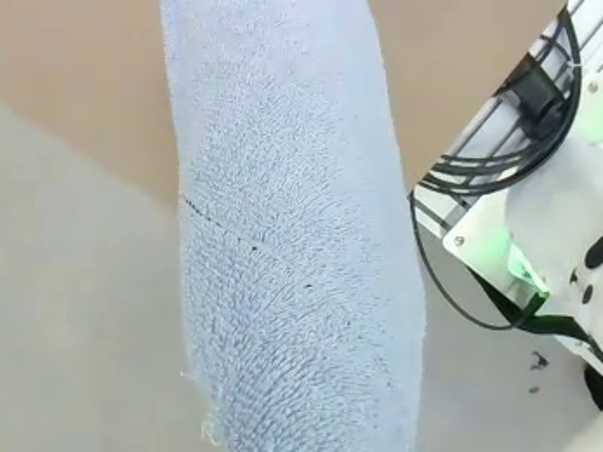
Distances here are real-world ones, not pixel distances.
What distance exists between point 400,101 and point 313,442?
14.75 inches

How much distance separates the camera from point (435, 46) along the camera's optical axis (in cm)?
43.5

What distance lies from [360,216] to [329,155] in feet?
0.050

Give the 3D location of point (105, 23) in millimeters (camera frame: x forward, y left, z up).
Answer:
(428, 139, 150)

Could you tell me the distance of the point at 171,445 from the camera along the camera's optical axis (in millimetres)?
1730

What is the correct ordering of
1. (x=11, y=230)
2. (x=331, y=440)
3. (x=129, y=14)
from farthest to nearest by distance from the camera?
(x=11, y=230)
(x=129, y=14)
(x=331, y=440)

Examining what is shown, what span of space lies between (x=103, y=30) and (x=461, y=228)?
39.4 centimetres

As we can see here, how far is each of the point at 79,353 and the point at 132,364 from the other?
0.497 ft

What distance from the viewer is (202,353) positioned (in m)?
0.126

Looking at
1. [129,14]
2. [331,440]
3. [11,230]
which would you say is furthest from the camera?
[11,230]

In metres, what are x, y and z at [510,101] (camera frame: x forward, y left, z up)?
(0.564, -0.196, 0.118)

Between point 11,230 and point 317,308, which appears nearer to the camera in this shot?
point 317,308

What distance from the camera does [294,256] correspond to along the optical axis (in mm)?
123

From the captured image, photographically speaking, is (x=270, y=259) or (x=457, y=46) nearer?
(x=270, y=259)

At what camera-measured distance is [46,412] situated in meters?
1.684

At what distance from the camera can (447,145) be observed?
46.3 cm

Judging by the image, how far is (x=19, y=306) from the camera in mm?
1532

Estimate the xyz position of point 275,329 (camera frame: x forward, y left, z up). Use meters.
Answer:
(0.117, 0.005, -0.019)

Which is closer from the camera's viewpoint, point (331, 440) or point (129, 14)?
point (331, 440)

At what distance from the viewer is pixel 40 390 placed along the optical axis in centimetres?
164.9

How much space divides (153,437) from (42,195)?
780 mm

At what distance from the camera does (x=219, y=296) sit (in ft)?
0.415

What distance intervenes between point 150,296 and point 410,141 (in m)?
1.177
